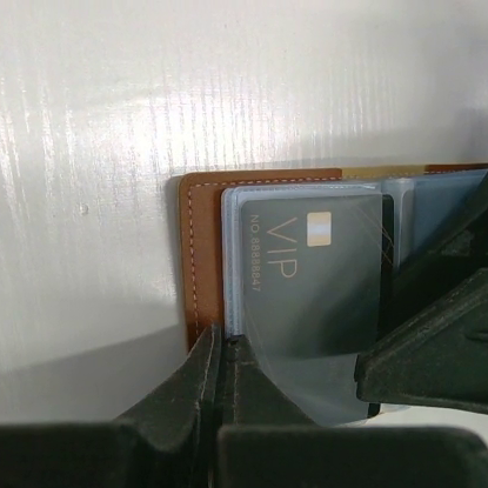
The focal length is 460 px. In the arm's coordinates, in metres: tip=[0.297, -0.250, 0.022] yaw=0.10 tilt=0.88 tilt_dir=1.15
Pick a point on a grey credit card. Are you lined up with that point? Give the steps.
Grey credit card: pixel (316, 253)
Spot straight below the gripper: (219, 340)
Error right in the picture ≈ 0.026 m
Error up in the picture ≈ 0.030 m
Picture right, in the arm's axes = (cos(yaw), sin(yaw)) = (cos(0.10), sin(0.10)) = (0.995, 0.100)
Picture up, in the arm's axes = (-sin(yaw), cos(yaw)) = (-0.100, 0.995)
Move = error right × picture right + error up × picture up = 0.026 × (0.995, 0.100) + 0.030 × (-0.100, 0.995) = (0.023, 0.032) m
Goal = tip + move = (0.297, -0.250) + (0.023, 0.032) = (0.320, -0.218) m
Distance to move = √(0.023² + 0.032²) = 0.039 m
Lined up (within 0.02 m)? 0.039 ≥ 0.02, so no
